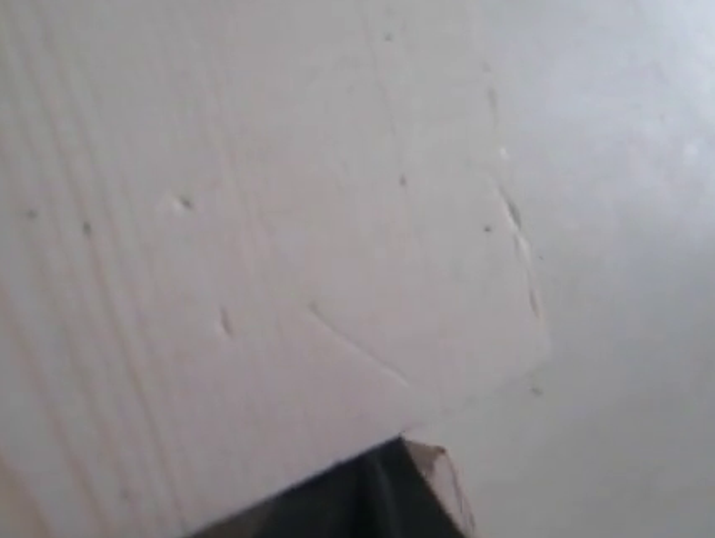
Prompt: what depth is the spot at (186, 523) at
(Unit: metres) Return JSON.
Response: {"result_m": 0.089}

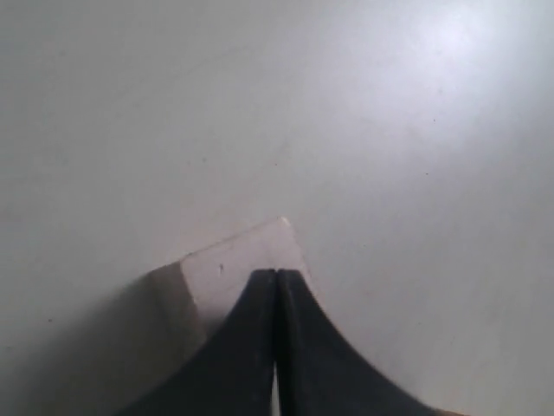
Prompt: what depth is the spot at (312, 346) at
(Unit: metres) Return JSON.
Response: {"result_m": 0.079}

